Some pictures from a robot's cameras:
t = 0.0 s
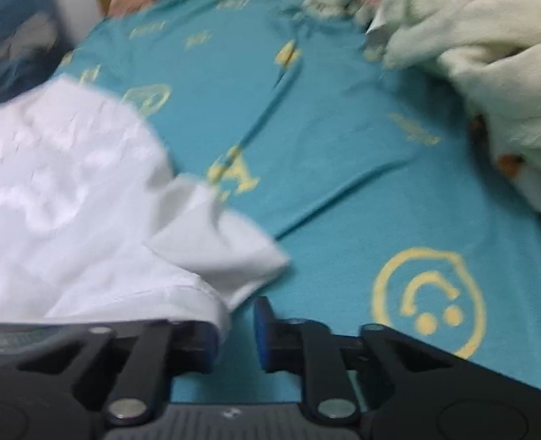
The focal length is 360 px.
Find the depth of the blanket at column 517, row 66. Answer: 6.1in
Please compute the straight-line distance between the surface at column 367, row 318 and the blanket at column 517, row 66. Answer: 6.6in
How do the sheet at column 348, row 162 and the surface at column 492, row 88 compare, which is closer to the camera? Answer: the surface at column 492, row 88
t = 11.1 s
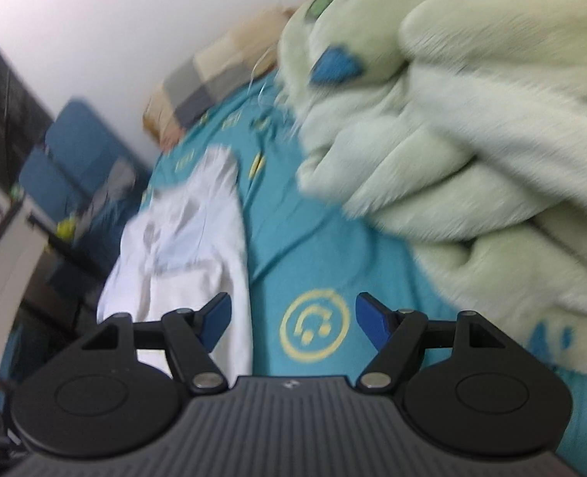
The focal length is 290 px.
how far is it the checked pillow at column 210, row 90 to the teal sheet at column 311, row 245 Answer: 33.0in
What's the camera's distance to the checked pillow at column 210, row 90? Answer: 35.8in
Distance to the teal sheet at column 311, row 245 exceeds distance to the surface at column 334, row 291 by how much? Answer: 2.3in
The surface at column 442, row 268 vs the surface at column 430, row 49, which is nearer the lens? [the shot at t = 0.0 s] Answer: the surface at column 442, row 268
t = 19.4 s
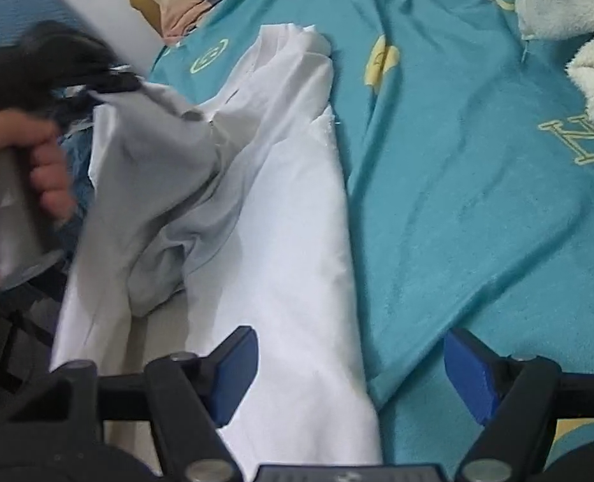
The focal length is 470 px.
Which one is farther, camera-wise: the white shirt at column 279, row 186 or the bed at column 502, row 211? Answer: the white shirt
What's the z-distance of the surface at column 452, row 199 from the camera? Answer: 10.2in
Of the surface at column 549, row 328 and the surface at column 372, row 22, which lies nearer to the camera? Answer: the surface at column 549, row 328
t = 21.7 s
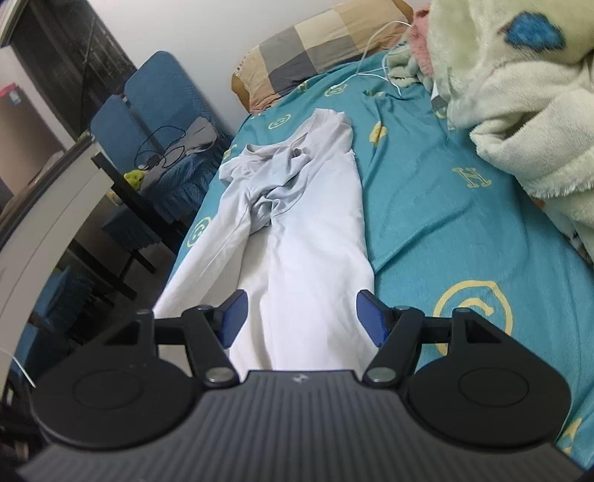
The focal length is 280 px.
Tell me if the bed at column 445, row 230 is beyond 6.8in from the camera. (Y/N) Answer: Y
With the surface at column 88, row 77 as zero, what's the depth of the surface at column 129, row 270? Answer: 21.3in
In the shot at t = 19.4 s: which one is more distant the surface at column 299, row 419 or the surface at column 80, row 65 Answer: the surface at column 80, row 65
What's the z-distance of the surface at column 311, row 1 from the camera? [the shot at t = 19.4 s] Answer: 22.1in
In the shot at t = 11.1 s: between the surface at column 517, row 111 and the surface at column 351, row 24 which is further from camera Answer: the surface at column 351, row 24
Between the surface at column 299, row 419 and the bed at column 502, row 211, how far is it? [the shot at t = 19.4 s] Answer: 5.9in
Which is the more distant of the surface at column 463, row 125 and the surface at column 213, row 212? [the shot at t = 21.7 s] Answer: the surface at column 213, row 212
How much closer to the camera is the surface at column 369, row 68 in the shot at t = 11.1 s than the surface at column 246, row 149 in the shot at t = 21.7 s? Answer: 16.9in
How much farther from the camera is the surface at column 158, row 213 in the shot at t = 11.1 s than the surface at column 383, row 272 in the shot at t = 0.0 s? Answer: 16.9in
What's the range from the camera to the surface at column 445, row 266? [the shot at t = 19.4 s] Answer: 9.3in
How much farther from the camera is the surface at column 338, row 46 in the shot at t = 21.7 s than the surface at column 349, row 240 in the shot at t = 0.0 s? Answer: 23.0in
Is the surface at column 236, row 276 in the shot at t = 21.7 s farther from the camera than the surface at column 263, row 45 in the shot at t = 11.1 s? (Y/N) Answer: N
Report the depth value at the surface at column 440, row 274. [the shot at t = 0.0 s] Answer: 7.8in
